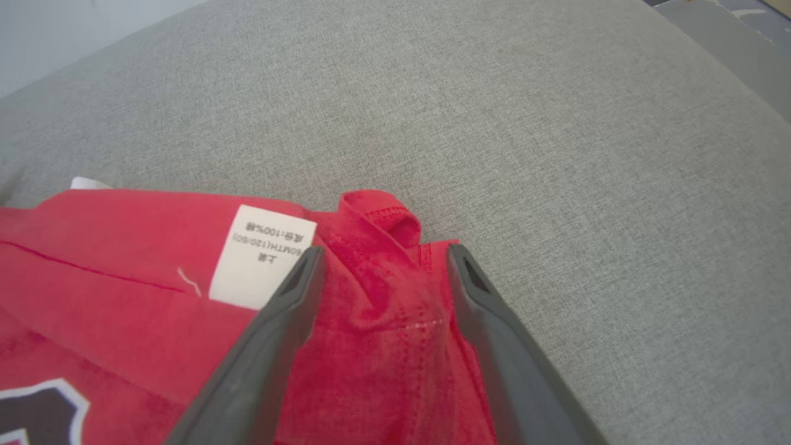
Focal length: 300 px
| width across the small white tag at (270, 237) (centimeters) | 2 |
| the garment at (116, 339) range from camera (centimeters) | 9 |
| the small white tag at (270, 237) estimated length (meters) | 0.03 |
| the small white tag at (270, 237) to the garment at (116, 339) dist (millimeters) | 57 |
